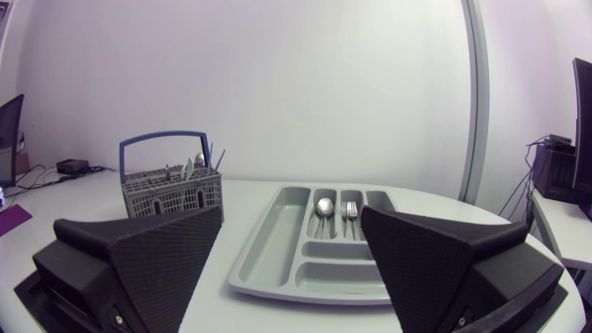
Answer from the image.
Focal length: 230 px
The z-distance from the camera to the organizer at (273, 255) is 15.3 in.
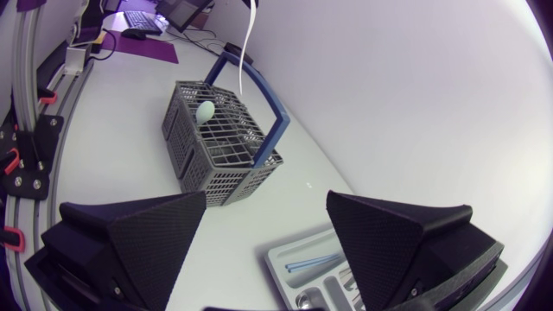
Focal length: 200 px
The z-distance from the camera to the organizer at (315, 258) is 14.4 in.
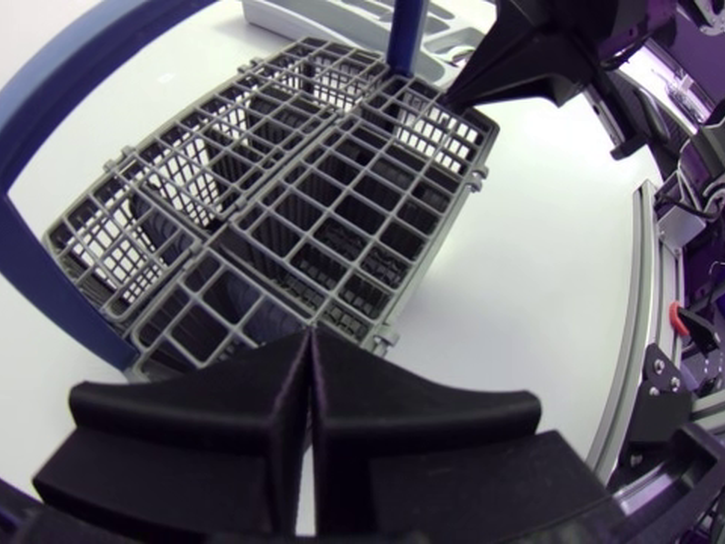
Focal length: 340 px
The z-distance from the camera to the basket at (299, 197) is 5.9 in.
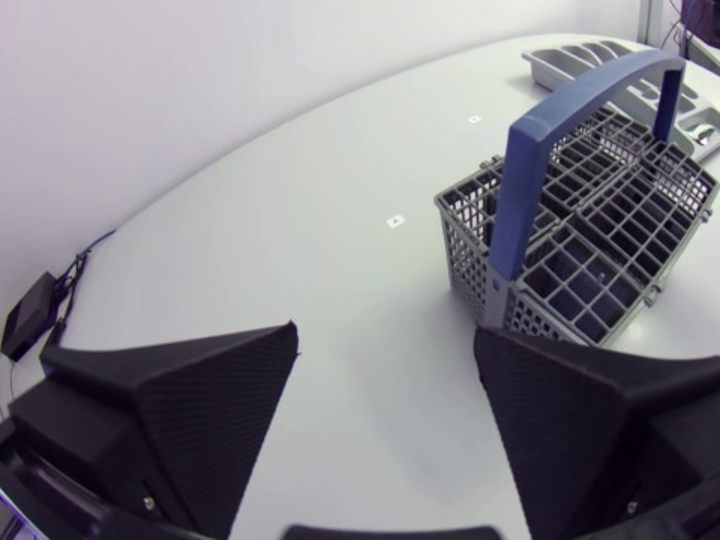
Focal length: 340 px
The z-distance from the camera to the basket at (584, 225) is 7.0 in.
